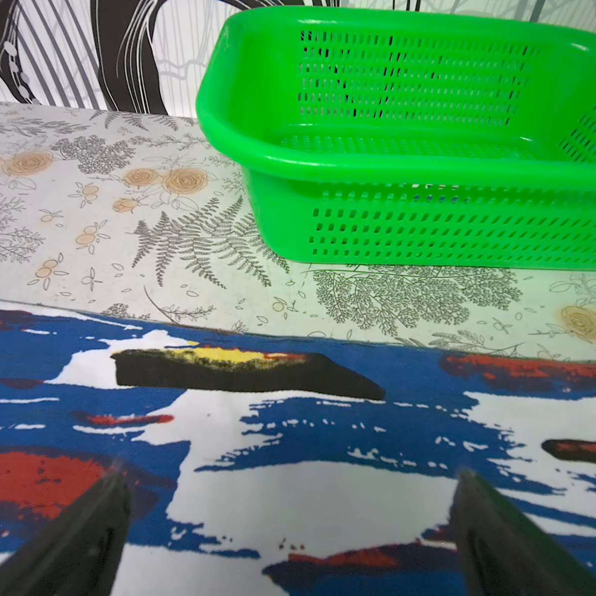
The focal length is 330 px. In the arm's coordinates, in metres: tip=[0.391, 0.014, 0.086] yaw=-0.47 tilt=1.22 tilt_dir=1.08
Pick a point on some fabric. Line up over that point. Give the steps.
Fabric: pixel (290, 473)
Going straight down, the gripper lands at: (281, 539)
Offset right in the picture ≈ 0.003 m
Offset up in the picture ≈ 0.025 m
Picture right, in the arm's axes = (cos(yaw), sin(yaw)) = (cos(-0.47), sin(-0.47)) = (0.892, -0.453)
Picture up, in the arm's axes = (-sin(yaw), cos(yaw)) = (0.453, 0.892)
Move = offset right × picture right + offset up × picture up = 0.003 × (0.892, -0.453) + 0.025 × (0.453, 0.892) = (0.014, 0.021) m
Goal = tip + move = (0.391, 0.014) + (0.014, 0.021) = (0.405, 0.035) m
Distance to move = √(0.014² + 0.021²) = 0.025 m
Already lined up (within 0.02 m)? 0.025 ≥ 0.02, so no
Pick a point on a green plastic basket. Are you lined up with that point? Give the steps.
Green plastic basket: pixel (426, 139)
Going straight down, the gripper lands at: (281, 539)
Offset right in the picture ≈ 0.148 m
Offset up in the picture ≈ 0.344 m
Picture right, in the arm's axes = (cos(yaw), sin(yaw)) = (cos(-0.47), sin(-0.47)) = (0.892, -0.453)
Picture up, in the arm's axes = (-sin(yaw), cos(yaw)) = (0.453, 0.892)
Move = offset right × picture right + offset up × picture up = 0.148 × (0.892, -0.453) + 0.344 × (0.453, 0.892) = (0.288, 0.240) m
Goal = tip + move = (0.391, 0.014) + (0.288, 0.240) = (0.679, 0.254) m
Distance to move = √(0.288² + 0.240²) = 0.375 m
Lined up (within 0.02 m)? 0.375 ≥ 0.02, so no
